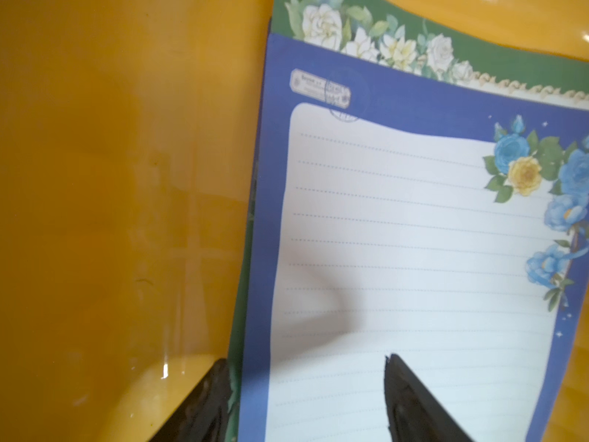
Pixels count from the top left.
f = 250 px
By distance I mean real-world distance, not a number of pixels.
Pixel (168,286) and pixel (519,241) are 159 millimeters apart.
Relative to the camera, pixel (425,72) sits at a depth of 97 millimeters.
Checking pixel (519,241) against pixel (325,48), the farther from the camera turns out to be pixel (519,241).
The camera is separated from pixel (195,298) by 101 millimeters.
